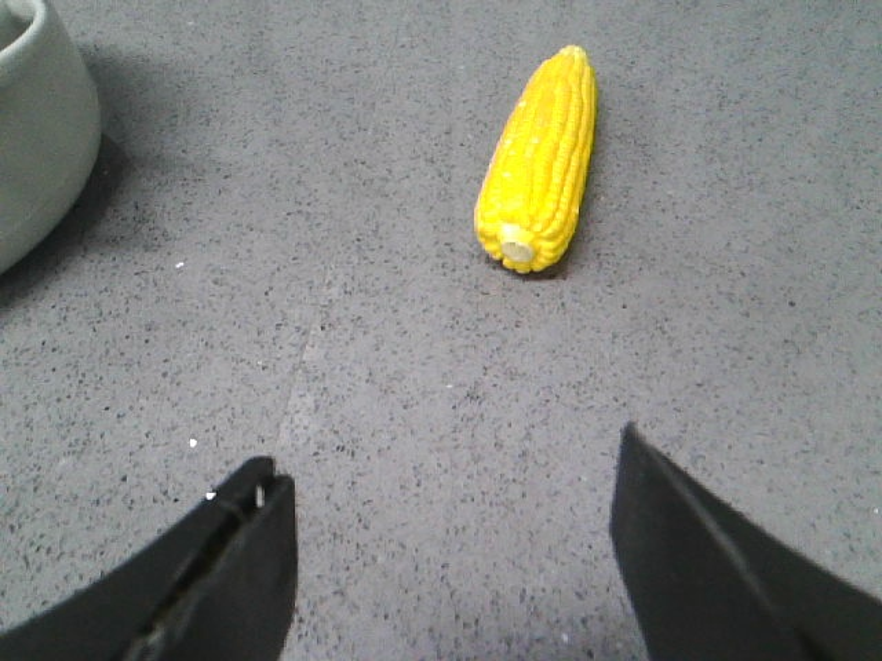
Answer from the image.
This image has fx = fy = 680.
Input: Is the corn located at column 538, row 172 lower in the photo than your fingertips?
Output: No.
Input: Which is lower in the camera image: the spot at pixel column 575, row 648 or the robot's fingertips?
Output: The spot at pixel column 575, row 648 is lower in the camera image.
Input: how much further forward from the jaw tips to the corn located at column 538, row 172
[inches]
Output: 9.6 in along the approach axis.
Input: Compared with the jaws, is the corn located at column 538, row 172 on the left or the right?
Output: I'd say right.
